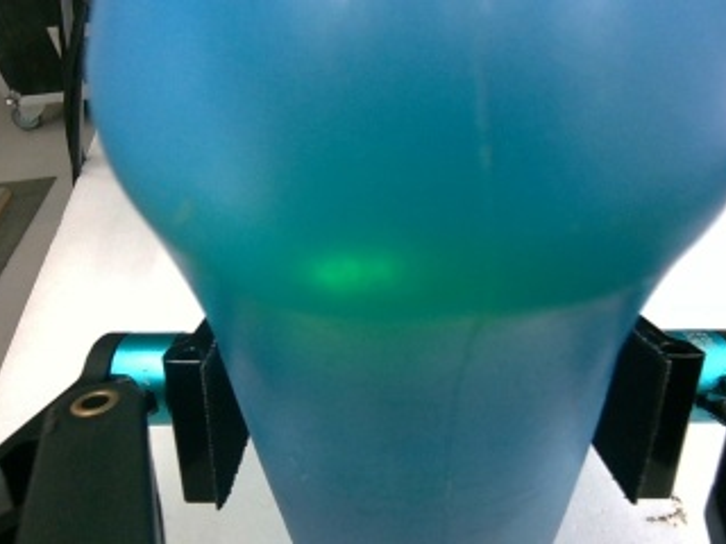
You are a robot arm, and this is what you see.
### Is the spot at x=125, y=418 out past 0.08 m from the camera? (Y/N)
N.

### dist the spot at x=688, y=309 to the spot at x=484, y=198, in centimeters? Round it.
23 cm.

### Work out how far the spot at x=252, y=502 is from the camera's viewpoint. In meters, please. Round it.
0.17 m.

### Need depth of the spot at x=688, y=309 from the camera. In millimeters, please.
221 mm.

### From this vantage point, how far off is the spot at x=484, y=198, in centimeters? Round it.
4 cm.

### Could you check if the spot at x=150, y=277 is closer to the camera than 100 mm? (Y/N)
N.

